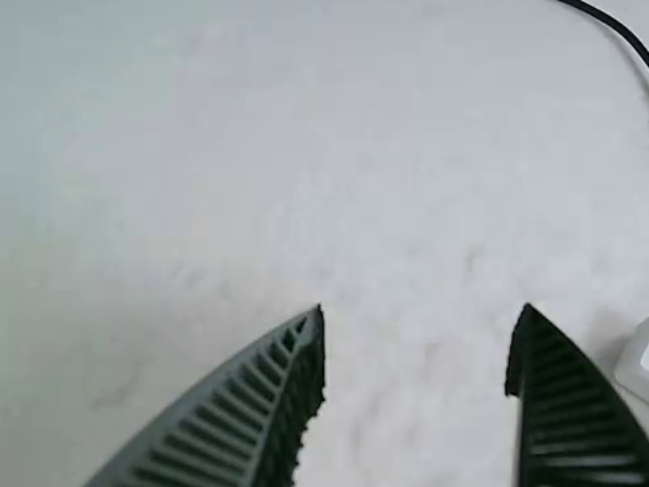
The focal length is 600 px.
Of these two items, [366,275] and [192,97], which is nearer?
[366,275]

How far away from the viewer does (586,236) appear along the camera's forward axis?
0.809 ft

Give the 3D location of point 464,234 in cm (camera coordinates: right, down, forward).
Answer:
(5.7, -0.4, 24.6)

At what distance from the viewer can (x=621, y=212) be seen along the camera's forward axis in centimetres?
25.2

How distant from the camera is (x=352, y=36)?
0.300m

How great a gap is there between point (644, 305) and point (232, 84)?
0.663ft

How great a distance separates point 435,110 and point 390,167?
4.1 cm

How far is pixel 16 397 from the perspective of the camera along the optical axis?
21.3 cm

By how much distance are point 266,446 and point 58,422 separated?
146mm

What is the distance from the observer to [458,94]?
283 millimetres

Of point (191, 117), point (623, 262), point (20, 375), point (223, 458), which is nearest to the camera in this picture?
point (223, 458)

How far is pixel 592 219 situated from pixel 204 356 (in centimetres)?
16.6

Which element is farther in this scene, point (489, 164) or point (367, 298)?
point (489, 164)

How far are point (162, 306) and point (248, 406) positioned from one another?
0.460 feet

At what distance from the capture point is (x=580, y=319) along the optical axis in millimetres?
229

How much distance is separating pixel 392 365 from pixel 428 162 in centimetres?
9.4

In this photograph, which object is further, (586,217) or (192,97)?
(192,97)

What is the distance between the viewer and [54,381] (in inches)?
8.49

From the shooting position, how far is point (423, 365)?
21.9cm

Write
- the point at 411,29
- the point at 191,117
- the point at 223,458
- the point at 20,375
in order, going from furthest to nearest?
the point at 411,29
the point at 191,117
the point at 20,375
the point at 223,458

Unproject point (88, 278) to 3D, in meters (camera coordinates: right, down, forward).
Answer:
(-0.090, 0.013, 0.235)

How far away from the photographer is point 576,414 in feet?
0.300

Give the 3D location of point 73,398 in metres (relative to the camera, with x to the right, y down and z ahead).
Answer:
(-0.085, 0.053, 0.213)
